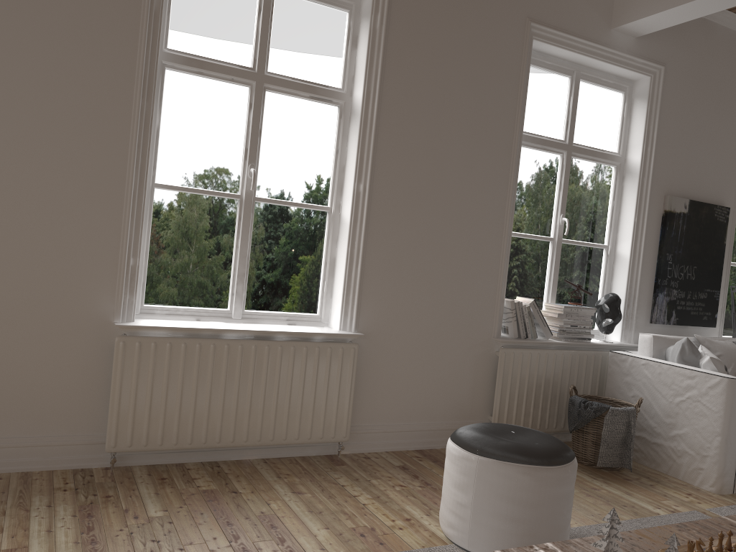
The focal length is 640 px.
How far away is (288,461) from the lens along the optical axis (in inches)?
129

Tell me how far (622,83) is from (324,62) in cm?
225

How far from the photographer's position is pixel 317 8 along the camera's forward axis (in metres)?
3.46

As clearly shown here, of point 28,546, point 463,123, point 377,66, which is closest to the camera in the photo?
point 28,546

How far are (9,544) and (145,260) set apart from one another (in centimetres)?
140

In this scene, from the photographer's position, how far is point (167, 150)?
316 centimetres

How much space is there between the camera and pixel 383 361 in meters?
3.57

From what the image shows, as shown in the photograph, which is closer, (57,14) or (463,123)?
(57,14)

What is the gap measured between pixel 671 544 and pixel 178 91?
2807 mm

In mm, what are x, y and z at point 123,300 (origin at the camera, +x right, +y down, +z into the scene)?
(-1125, 114, 2930)

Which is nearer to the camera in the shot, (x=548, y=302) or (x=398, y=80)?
(x=398, y=80)

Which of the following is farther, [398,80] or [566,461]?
[398,80]

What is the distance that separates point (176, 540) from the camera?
2289 millimetres

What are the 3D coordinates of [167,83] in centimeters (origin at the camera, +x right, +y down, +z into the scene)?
(-99, -95, 314)

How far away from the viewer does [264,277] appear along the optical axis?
344 cm

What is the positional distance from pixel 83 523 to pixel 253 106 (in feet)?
6.83

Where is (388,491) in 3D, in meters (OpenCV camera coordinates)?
(0.10, 1.01, 2.98)

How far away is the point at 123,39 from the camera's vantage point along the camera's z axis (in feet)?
9.34

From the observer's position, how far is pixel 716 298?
4.78 meters

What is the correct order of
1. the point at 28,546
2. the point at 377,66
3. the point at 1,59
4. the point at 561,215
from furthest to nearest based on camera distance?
the point at 561,215
the point at 377,66
the point at 1,59
the point at 28,546

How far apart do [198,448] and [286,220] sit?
1.26m

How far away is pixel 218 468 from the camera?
10.00 feet

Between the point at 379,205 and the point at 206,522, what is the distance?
1821 millimetres
